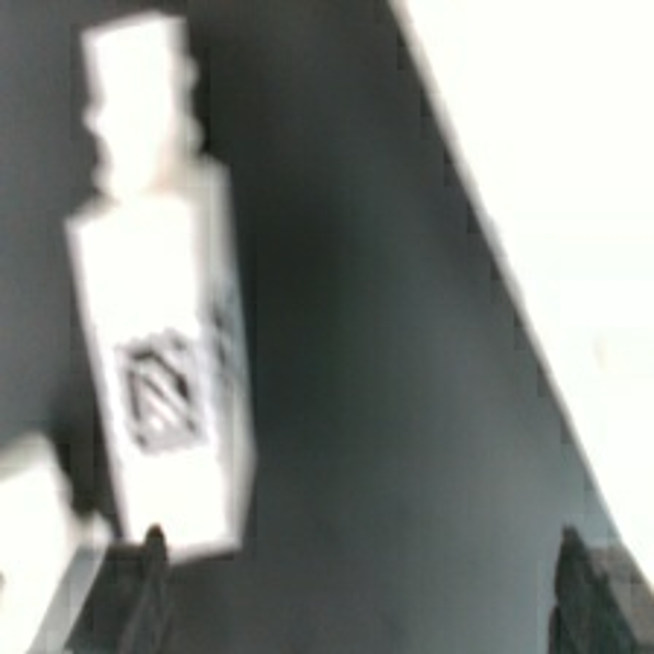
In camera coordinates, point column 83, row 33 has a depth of 13.9 centimetres.
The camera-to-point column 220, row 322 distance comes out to 13.9 centimetres.
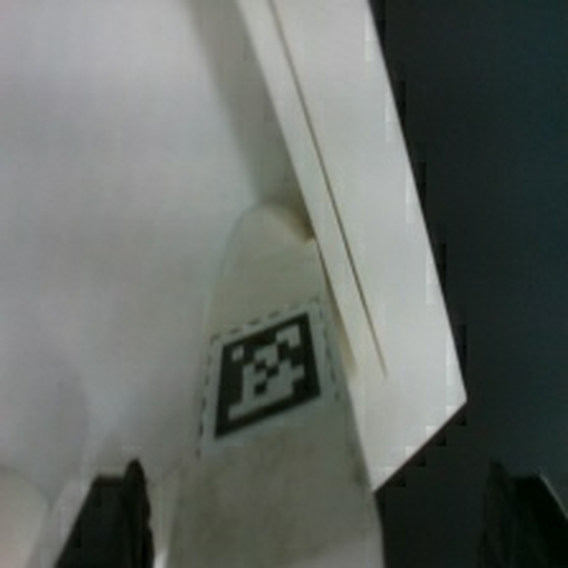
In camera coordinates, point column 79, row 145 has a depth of 13.0 centimetres.
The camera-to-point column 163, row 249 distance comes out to 14.0 centimetres.
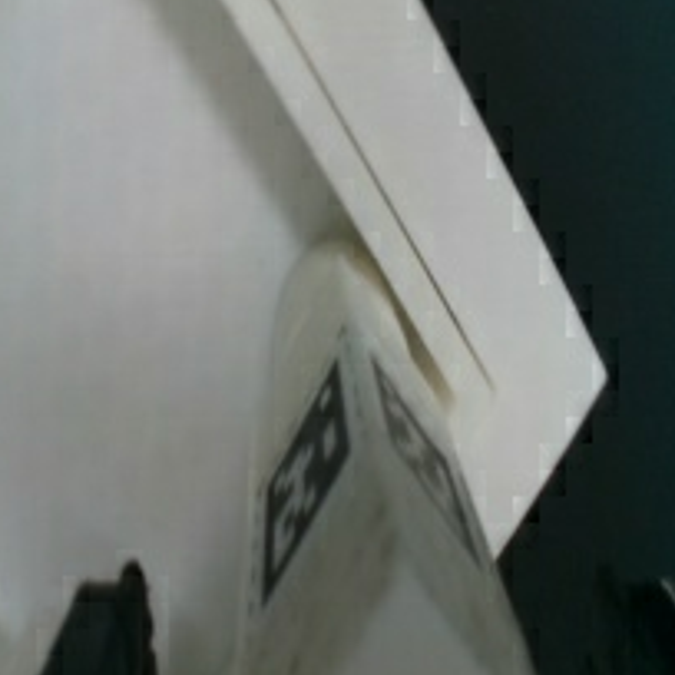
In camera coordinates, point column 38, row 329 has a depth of 14.1 centimetres.
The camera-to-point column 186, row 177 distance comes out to 13.6 centimetres.
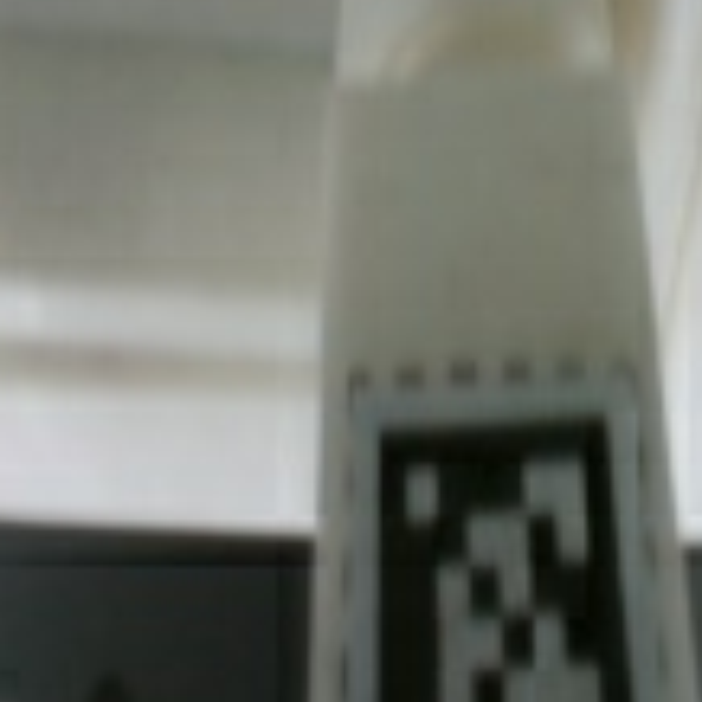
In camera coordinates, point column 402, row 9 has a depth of 10.6 centimetres.
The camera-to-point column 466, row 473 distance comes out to 8.6 centimetres.
